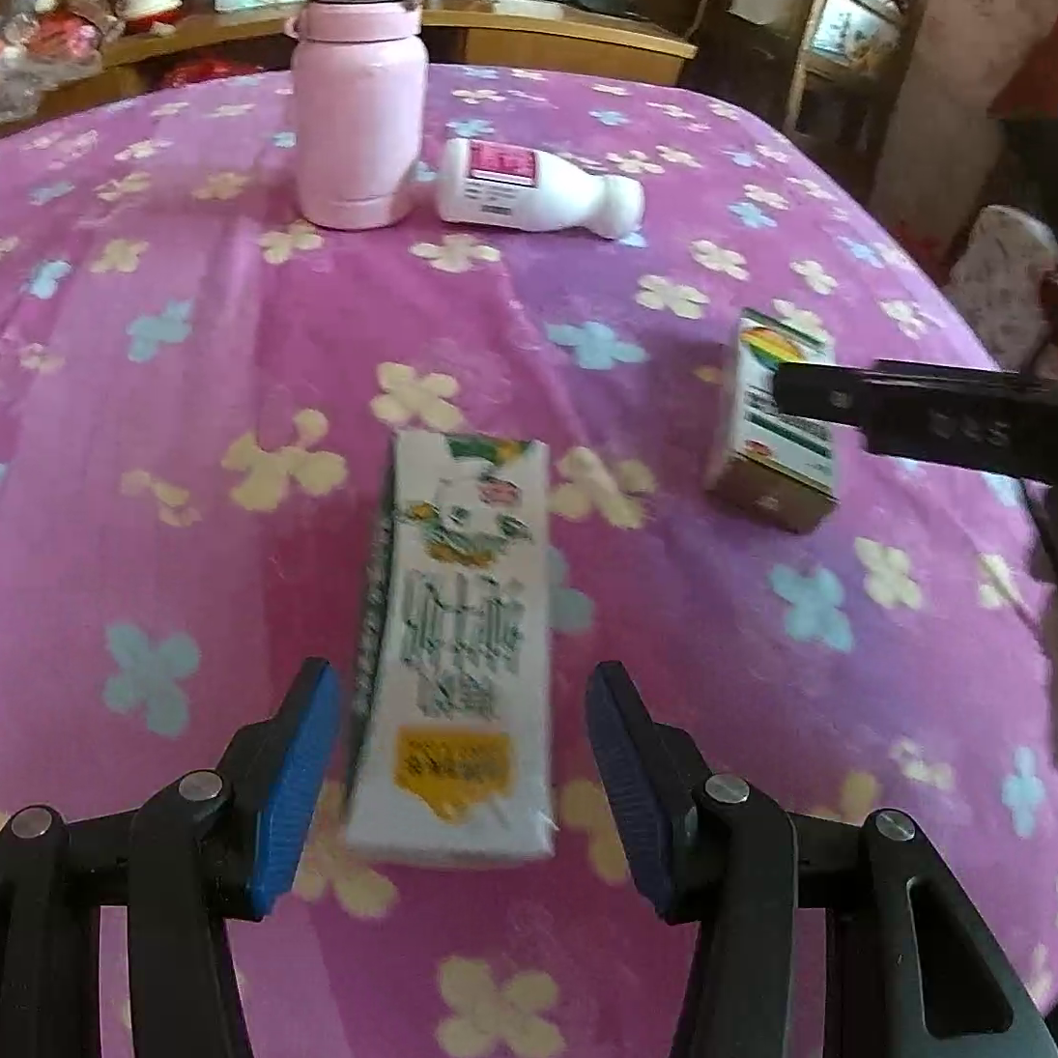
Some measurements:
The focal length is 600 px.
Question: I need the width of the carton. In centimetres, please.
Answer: The width of the carton is 4.7 cm.

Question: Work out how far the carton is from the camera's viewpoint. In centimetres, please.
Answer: From the viewpoint of this photo, the carton is 14.4 cm away.

